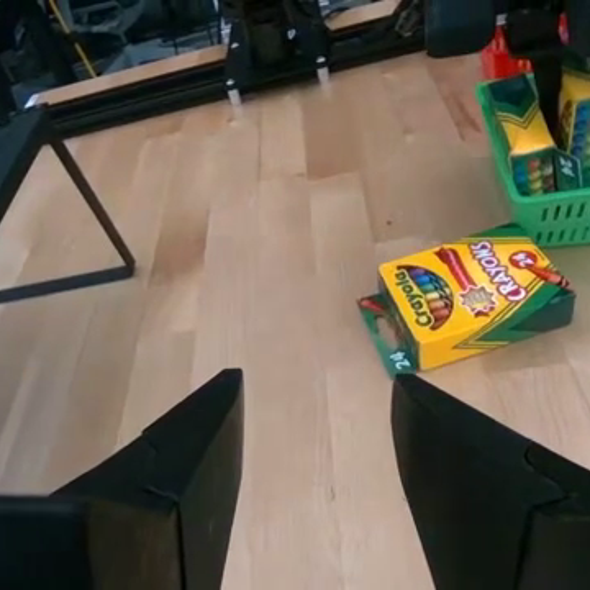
1. To spot the yellow-green crayon box at pixel 476,294 near the end of an edge-to-edge sweep of the photo, should the sweep begin at the left or right edge? Return JSON.
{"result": "left"}
2. Sorting detections by x descending, would the yellow-green crayon box at pixel 476,294 come before or after an object sitting exactly at the image centre? Return JSON.
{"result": "before"}
